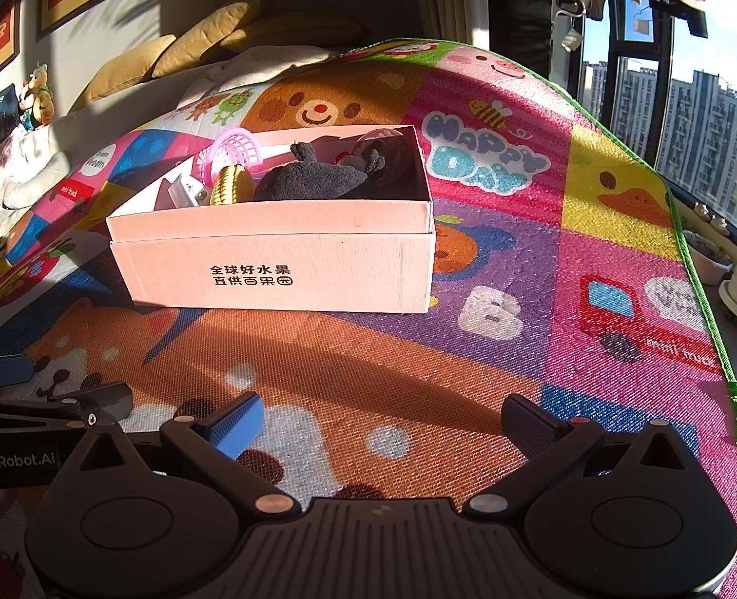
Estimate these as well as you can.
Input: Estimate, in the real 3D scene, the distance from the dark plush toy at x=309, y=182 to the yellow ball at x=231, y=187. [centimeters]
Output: 6.2 cm
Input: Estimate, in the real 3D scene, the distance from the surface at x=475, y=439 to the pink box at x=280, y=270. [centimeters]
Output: 12.9 cm
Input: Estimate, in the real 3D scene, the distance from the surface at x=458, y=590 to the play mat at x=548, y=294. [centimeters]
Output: 21.9 cm
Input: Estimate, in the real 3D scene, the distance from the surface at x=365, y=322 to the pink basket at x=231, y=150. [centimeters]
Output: 22.4 cm
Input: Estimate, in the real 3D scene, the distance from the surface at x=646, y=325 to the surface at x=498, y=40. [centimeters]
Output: 94.1 cm
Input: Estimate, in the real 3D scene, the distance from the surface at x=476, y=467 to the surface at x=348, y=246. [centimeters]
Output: 11.9 cm
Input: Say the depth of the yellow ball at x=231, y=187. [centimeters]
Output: 22.1 cm
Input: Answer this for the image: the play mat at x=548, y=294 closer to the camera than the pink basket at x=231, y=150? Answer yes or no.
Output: Yes
